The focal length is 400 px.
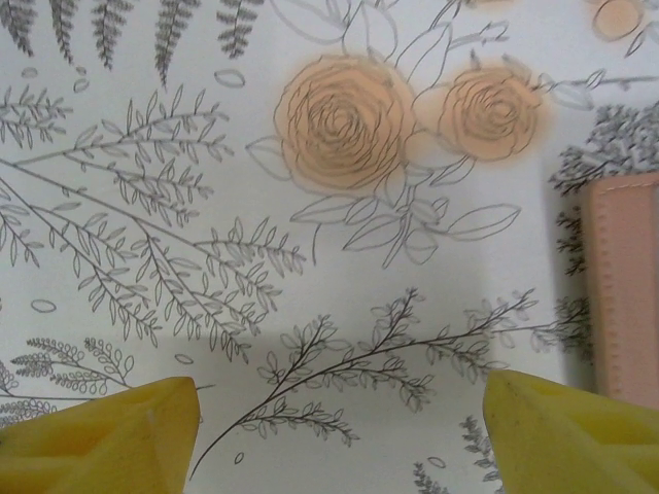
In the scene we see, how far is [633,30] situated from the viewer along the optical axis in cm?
10.9

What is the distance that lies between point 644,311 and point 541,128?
0.06m

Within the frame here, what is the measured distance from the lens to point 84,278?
4.80 inches

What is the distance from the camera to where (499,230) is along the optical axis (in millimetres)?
113

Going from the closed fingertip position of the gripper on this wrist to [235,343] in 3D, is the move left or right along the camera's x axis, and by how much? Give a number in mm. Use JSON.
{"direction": "left", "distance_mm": 31}

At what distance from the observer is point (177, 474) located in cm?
8.4

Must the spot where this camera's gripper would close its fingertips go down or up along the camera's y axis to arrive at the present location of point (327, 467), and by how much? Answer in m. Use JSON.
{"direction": "down", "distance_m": 0.031}

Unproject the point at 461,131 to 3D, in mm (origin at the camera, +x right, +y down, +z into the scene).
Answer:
(36, -33, 113)

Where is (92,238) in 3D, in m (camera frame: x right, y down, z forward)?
(-0.074, -0.003, 0.122)

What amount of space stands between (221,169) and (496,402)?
3.72 inches

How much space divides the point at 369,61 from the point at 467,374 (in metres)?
0.09

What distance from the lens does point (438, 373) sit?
4.52 inches

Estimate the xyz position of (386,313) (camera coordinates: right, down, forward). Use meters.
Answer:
(0.015, 0.019, 0.116)

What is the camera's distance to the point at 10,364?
124mm

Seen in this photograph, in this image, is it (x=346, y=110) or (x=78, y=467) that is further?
(x=346, y=110)

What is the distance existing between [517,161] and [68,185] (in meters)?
0.13

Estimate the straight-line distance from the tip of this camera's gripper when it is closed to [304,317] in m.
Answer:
0.03

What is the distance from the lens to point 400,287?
0.378 ft

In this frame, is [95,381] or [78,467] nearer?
[78,467]

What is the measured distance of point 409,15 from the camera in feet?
0.37

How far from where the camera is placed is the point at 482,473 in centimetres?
11.4

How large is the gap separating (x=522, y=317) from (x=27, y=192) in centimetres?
15.3

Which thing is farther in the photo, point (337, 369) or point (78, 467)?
point (337, 369)

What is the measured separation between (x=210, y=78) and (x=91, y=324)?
3.27 inches

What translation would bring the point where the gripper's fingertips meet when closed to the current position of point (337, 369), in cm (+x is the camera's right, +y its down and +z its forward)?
(-0.1, 0.1, 2.3)
